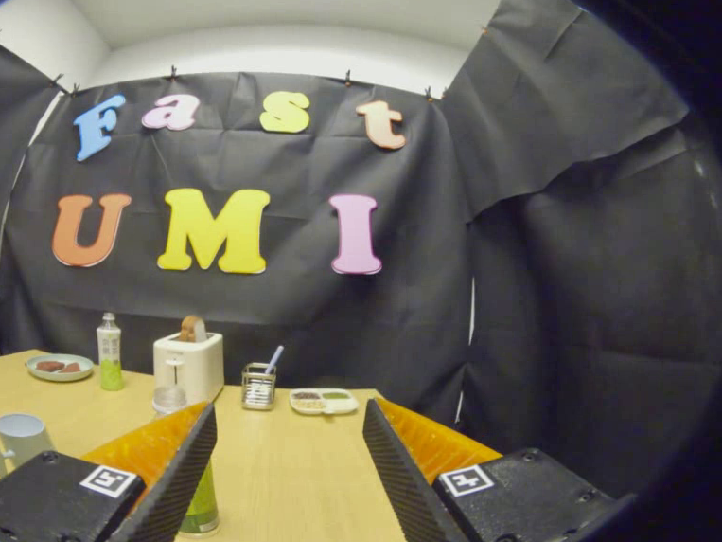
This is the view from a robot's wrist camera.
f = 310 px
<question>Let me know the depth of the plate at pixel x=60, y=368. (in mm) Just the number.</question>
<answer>459</answer>
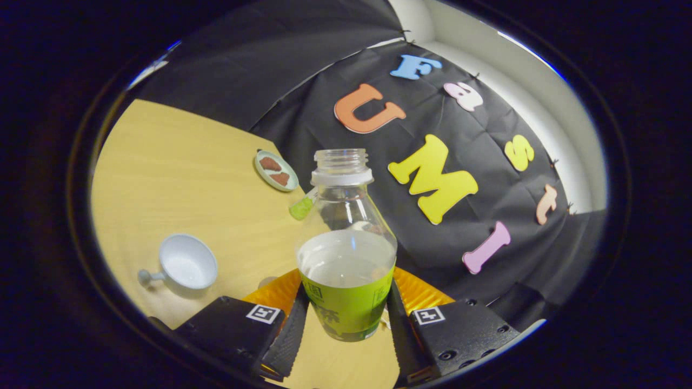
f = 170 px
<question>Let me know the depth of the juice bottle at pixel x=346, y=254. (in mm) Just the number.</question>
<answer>93</answer>
